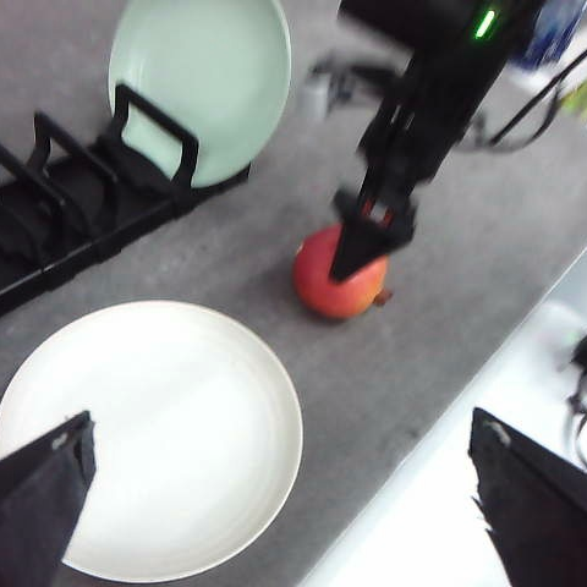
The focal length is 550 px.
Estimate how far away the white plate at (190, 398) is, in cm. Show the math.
Actual size ≈ 20.3 cm
Edge pixels: (76, 322), (236, 553)
Size in pixels = √((236 - 76)² + (553 - 322)²) = 281 px
Depth = focal length · actual size / size in pixels = 550 · 20.3 / 281 = 39.7 cm
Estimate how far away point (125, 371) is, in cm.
42.5
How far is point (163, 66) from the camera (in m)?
0.562
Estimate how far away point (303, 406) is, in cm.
44.5
